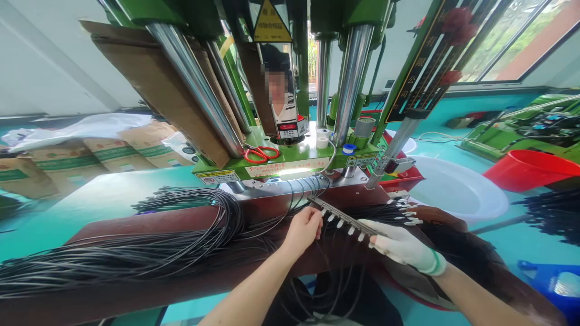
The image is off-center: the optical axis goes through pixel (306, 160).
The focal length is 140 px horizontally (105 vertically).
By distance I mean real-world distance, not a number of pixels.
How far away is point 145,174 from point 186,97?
64.1 cm

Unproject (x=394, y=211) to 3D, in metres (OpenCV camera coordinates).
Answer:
(0.223, 0.170, 0.360)

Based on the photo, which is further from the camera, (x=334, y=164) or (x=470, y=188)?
(x=470, y=188)

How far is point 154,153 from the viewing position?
138.2cm

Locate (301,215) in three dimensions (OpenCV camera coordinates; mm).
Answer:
(-9, 143, 277)

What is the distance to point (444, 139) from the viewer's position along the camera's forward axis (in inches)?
82.70

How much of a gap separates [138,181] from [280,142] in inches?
26.21

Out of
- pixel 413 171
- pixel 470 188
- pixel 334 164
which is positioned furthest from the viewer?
pixel 470 188

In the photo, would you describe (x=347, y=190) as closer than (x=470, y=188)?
Yes

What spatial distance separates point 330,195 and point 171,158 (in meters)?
1.704

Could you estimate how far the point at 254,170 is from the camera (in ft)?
1.102

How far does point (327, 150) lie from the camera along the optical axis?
0.379 metres

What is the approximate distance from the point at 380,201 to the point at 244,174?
0.369 metres

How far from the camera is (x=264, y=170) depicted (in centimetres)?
34.3

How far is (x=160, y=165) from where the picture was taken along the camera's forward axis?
1.442 metres

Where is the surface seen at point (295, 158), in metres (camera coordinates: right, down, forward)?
(-0.034, -0.011, 0.456)

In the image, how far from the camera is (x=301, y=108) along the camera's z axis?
0.347 meters

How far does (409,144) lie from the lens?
1.130 meters

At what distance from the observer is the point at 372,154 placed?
36.9cm

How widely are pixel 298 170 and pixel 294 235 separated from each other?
182mm

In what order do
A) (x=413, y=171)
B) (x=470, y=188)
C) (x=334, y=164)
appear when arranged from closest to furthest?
(x=334, y=164) → (x=413, y=171) → (x=470, y=188)

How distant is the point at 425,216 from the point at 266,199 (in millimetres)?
655
